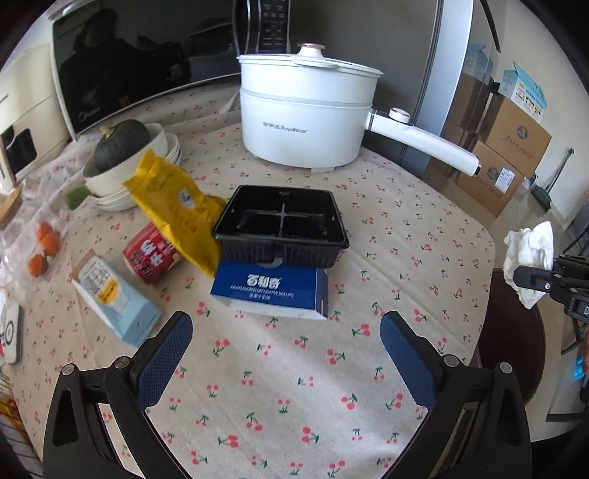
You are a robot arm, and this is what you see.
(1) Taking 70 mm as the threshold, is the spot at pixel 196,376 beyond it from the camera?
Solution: Yes.
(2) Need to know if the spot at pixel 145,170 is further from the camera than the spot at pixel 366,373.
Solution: No.
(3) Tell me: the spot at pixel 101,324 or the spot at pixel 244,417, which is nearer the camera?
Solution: The spot at pixel 244,417 is in front.
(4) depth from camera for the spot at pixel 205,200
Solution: Close to 207 mm.
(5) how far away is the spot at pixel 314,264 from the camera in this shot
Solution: 200 mm from the camera.
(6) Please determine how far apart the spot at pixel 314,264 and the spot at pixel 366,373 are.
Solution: My estimate is 108 mm.
